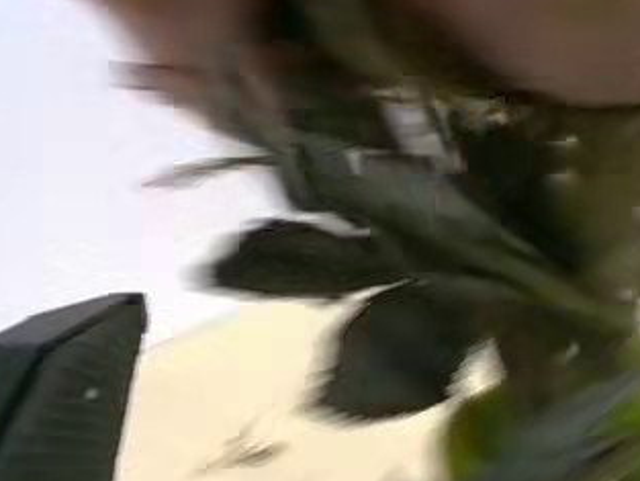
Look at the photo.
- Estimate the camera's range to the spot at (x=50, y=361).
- Seen from the camera, the spot at (x=50, y=361) lies at a depth of 7.4cm.
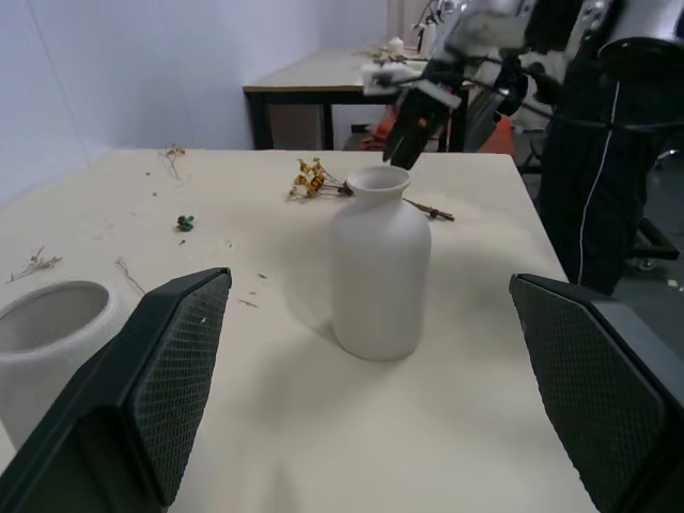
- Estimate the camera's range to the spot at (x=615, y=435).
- Seen from the camera, the spot at (x=615, y=435) lies at a depth of 6.6cm.
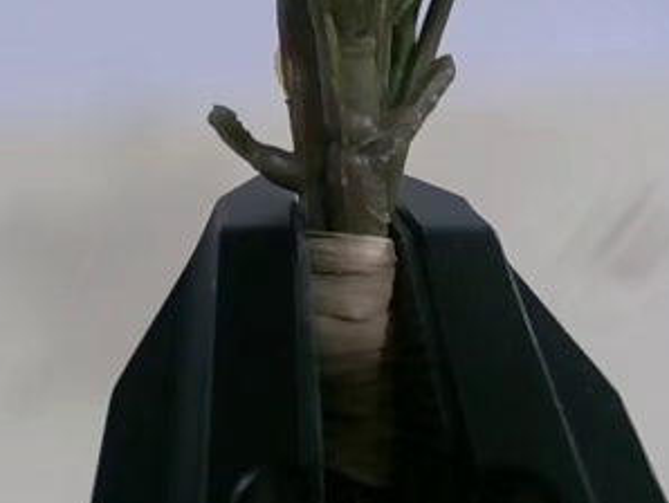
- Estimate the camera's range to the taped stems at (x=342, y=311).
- Seen from the camera, the taped stems at (x=342, y=311) lies at a depth of 7.9cm.
